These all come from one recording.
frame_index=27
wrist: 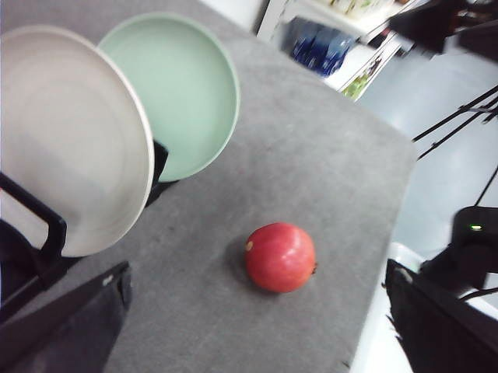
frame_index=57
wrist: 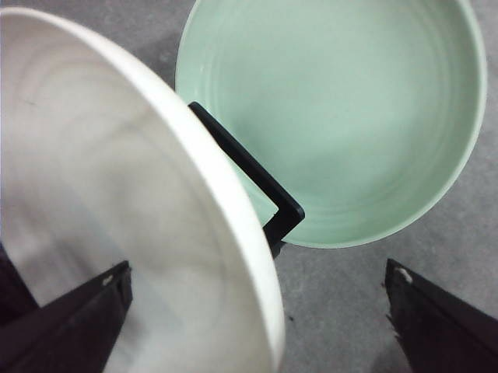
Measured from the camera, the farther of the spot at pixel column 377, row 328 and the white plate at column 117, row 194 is the spot at pixel column 377, row 328.
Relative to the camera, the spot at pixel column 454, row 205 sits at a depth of 34.7 centimetres.
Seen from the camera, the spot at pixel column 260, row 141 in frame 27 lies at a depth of 62.6 centimetres.
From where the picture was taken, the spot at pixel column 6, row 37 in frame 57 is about 12.9 centimetres away.
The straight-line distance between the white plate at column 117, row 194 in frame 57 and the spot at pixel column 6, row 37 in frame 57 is 7.3 centimetres.
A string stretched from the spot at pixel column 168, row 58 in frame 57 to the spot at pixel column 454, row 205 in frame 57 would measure 31.3 centimetres.
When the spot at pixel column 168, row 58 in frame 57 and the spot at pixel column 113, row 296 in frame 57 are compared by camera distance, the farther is the spot at pixel column 168, row 58 in frame 57.
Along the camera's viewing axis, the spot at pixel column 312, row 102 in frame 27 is 80.1 centimetres out.
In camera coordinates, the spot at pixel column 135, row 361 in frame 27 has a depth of 31.9 centimetres.
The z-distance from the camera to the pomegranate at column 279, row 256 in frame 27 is 38.7 centimetres.
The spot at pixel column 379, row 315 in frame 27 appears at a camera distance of 46.6 centimetres.
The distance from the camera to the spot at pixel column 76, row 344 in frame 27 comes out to 8.9 centimetres.
